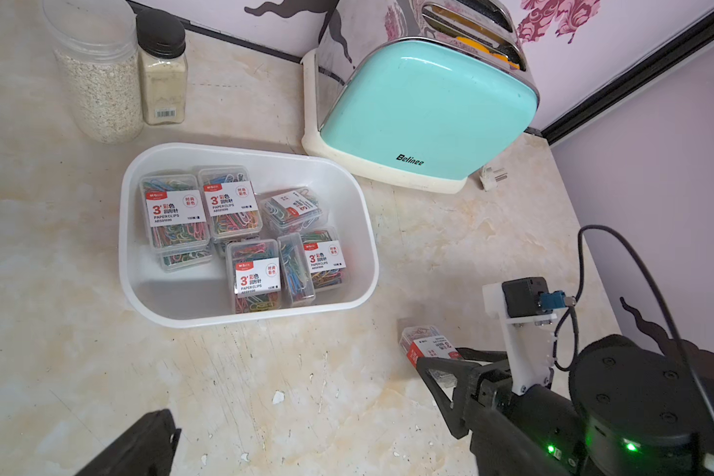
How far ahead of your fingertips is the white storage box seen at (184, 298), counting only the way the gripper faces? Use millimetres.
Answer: Estimated 205 millimetres.
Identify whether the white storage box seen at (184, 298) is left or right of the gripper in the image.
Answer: Should be left.
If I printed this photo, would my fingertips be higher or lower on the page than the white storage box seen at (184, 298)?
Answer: In the photo, the fingertips appear lower than the white storage box seen at (184, 298).
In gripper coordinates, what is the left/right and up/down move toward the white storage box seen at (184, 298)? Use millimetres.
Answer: Go 130 millimetres to the left and 101 millimetres down.
